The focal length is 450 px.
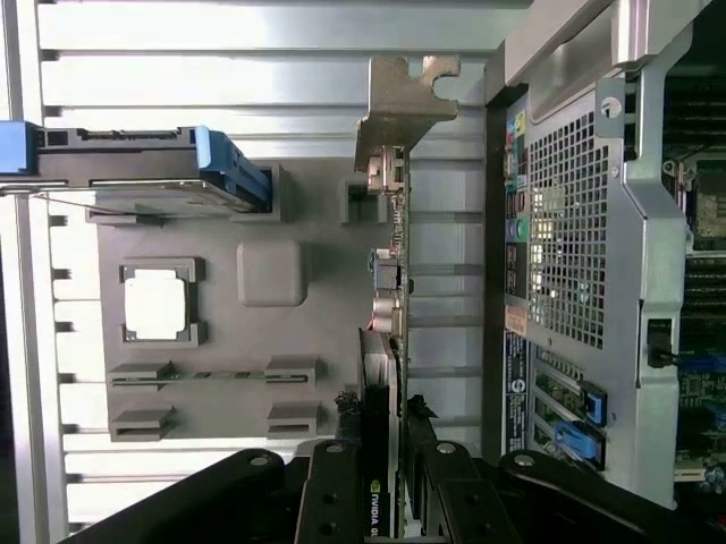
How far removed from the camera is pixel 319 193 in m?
0.329

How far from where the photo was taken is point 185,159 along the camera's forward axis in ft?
0.583

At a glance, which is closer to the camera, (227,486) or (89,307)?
(227,486)

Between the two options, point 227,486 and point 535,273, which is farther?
point 535,273

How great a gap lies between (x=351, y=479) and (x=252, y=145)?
290 millimetres

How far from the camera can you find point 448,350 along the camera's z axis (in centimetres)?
34.6

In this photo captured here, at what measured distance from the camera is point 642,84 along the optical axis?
0.183 meters

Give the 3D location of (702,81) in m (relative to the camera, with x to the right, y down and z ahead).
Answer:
(0.243, -0.140, 0.315)

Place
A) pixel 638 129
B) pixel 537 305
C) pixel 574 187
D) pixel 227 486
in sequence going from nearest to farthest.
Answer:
pixel 227 486, pixel 638 129, pixel 574 187, pixel 537 305

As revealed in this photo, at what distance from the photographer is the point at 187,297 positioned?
1.051 ft

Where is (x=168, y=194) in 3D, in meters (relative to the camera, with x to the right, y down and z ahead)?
(-0.089, -0.038, 0.205)

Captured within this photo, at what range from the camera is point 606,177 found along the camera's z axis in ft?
0.655

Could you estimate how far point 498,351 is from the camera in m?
0.330

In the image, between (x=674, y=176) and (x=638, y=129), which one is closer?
(x=638, y=129)

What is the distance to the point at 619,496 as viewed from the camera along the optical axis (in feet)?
0.281

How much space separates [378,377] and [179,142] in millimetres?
122

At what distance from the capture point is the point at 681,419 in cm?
33.4

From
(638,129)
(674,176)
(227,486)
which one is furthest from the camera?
(674,176)

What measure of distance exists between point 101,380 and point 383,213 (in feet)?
0.823

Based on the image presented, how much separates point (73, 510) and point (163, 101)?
1.069ft

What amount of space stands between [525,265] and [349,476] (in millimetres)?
231

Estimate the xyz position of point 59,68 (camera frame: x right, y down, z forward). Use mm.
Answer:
(-224, -155, 327)

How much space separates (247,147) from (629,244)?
26.0cm
